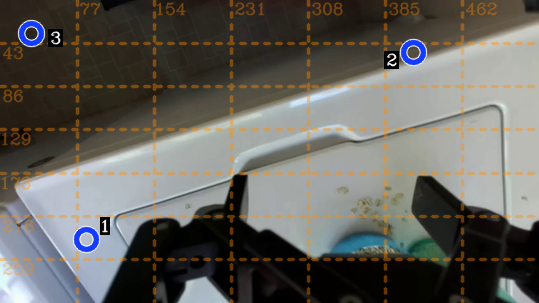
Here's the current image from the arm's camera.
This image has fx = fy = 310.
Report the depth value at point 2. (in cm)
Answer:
~35.7 cm
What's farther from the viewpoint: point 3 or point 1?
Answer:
Point 3
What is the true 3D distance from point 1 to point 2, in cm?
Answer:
~47.7 cm
